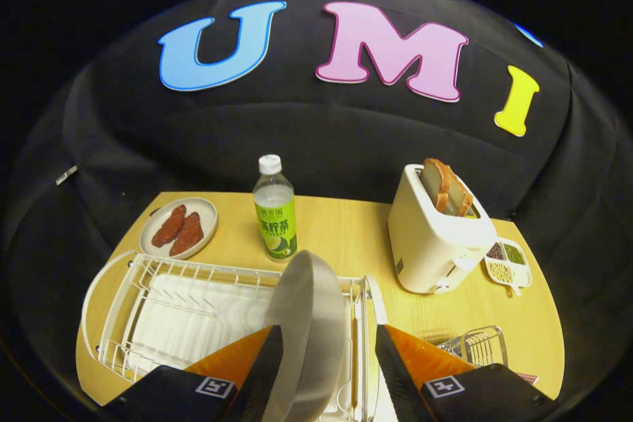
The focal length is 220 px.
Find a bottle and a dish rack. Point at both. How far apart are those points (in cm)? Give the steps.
Bottle: pixel (275, 208), depth ≈ 28.1 cm
Dish rack: pixel (162, 315), depth ≈ 26.6 cm
Difference in the image plane ≈ 27.2 cm
Depth difference = 28.1 - 26.6 = 1.5 cm
Total distance = √(difference in the image plane² + depth difference²) = √(27.2² + 1.5²) = 27.2 cm
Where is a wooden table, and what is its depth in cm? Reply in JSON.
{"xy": [356, 226], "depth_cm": 45.1}
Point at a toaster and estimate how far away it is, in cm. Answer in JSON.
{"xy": [437, 236], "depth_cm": 26.0}
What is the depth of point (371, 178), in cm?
54.0
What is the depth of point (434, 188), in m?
0.291
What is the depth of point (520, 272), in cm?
36.4
